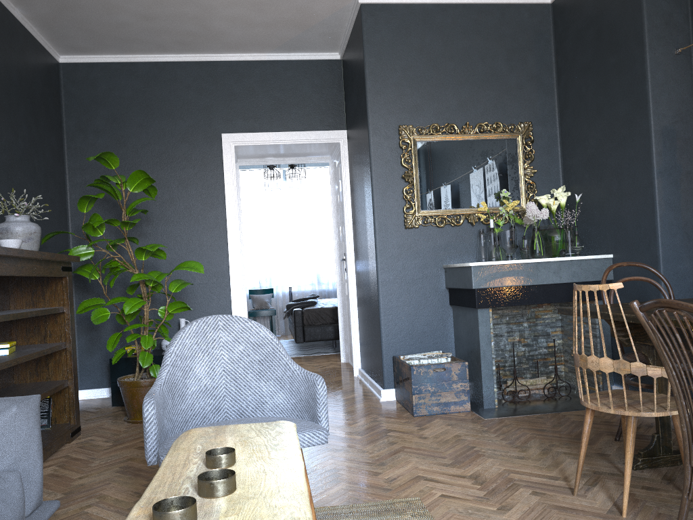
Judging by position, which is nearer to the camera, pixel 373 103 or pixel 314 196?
pixel 373 103

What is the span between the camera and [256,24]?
4.83 m

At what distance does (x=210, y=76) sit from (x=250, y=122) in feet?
1.79

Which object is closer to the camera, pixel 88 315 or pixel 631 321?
pixel 631 321

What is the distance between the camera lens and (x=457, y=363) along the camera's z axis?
12.8ft

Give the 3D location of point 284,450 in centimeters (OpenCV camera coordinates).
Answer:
(-14, 41, 137)

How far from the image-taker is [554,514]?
224cm

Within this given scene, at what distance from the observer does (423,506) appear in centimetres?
239

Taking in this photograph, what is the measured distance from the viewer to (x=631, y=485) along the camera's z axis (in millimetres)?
2485

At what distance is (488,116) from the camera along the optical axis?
15.0 feet

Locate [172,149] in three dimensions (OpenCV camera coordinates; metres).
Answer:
(-1.56, -1.08, 5.38)

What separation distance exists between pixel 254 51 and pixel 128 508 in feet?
13.5

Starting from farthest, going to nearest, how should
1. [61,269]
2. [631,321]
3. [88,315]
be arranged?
[88,315]
[61,269]
[631,321]

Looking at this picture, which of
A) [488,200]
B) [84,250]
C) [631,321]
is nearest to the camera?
[631,321]

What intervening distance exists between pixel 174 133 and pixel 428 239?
2527mm

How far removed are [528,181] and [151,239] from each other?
3233mm

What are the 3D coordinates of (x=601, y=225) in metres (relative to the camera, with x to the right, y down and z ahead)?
(1.76, -0.31, 4.14)

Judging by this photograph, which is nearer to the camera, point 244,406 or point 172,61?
point 244,406

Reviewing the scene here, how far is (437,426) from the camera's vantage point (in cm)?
361

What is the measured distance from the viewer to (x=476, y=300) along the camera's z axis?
12.9 ft

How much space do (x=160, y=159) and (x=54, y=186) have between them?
2.95 feet

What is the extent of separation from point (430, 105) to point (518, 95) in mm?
707

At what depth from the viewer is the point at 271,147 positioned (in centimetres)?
586
